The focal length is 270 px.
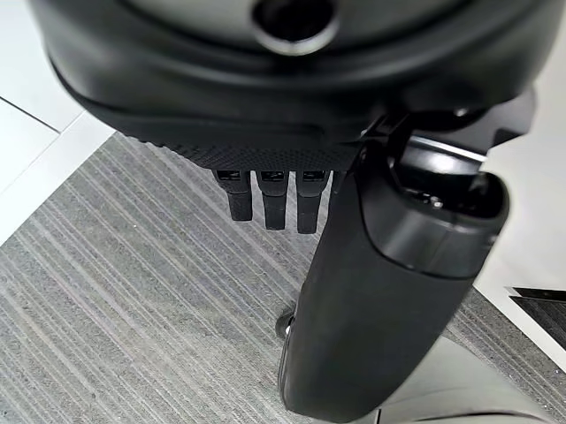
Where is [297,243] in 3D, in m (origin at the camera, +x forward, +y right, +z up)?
(0.591, 0.000, -0.047)

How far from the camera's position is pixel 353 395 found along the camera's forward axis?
7.0 centimetres

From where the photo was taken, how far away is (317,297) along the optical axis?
6.3 centimetres

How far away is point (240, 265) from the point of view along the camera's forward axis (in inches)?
22.82

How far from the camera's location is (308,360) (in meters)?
0.068

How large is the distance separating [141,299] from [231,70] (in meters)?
0.634

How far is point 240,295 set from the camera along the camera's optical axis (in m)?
0.571

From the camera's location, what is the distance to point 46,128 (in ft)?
1.689

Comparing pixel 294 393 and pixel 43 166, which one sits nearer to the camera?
pixel 294 393

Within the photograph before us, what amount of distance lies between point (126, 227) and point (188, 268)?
0.539ft

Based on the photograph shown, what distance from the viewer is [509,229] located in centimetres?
35.7

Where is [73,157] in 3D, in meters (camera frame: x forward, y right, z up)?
(0.603, -0.502, 0.144)

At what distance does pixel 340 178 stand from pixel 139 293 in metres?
0.600

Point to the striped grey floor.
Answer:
(133, 299)

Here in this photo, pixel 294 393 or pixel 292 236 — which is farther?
pixel 292 236

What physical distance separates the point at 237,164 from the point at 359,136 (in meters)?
0.042

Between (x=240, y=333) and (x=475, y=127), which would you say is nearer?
(x=475, y=127)

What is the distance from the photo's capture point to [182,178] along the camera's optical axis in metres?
0.604
